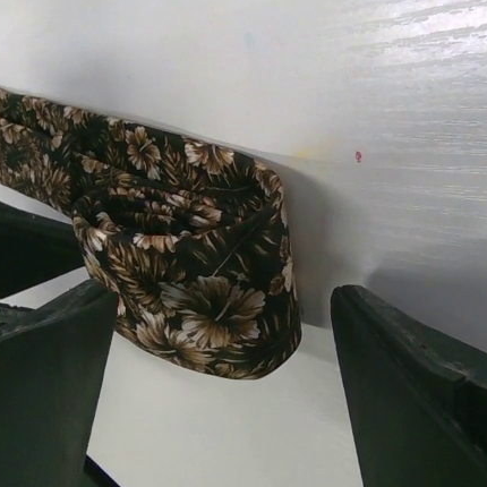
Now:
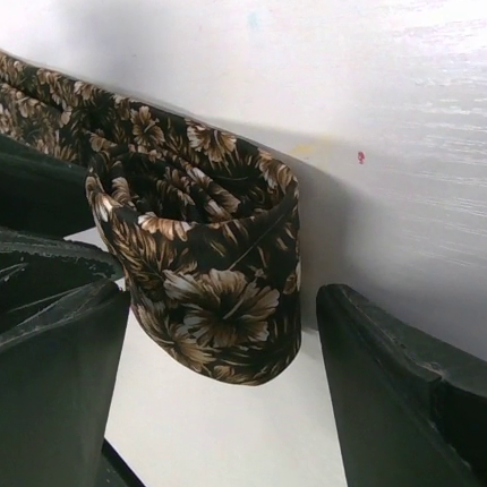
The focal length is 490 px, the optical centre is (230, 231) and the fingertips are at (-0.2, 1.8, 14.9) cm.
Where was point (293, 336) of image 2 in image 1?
[289, 333]
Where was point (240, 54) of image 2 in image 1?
[237, 72]
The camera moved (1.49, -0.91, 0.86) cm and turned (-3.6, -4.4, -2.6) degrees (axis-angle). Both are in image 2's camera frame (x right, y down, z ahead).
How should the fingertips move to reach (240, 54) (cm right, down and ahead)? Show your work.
In image 1: (237, 72)
Lens distortion: small
Without the rotation = (237, 72) rotated by (3.6, 4.4, 2.6) degrees = (283, 38)
Shift in x = 283 − 240 = 43 px
Pixels from centre = 283 − 230 = 53 px
Depth = (focal length × move right − pixels from centre × move ahead) / shift = (490 × 1.49 − 53 × 0.86) / 43 = (730.1 − 45.58) / 43 = 684.52 / 43 = 15.9 cm
Right of the camera = (x − centre x) × depth / focal length = (240 − 230) × 15.9 / 490 = 0.3 cm
Down from the camera = (y − centre y) × depth / focal length = (54 − 231) × 15.9 / 490 = -5.7 cm
Offset = (right, down, depth) − fingertips = (0.3, -5.7, 15.9) − (-0.2, 1.8, 14.9) = (0.5, -7.5, 1.0) cm
Is that point where the fingertips would close? no
